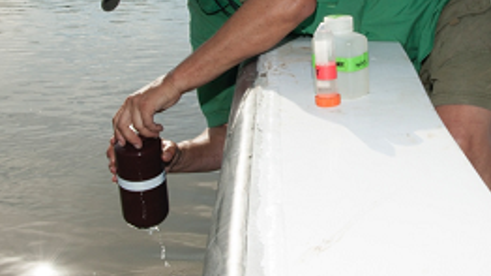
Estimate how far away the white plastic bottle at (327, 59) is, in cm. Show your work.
Opposite edges: (323, 21), (328, 107)
Real size ≈ 20.1 cm
Size in pixels = √((328 - 323)² + (107 - 21)²) = 86 px
Focal length ≈ 670 px
Distance from the camera = focal length · real size / size in pixels = 670 · 20.1 / 86 = 156.6 cm
